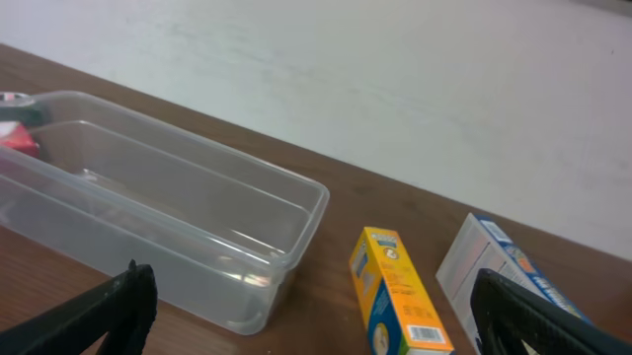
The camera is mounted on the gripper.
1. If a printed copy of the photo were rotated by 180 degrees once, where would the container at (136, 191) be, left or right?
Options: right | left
right
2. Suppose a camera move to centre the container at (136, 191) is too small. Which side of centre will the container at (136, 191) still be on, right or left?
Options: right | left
left
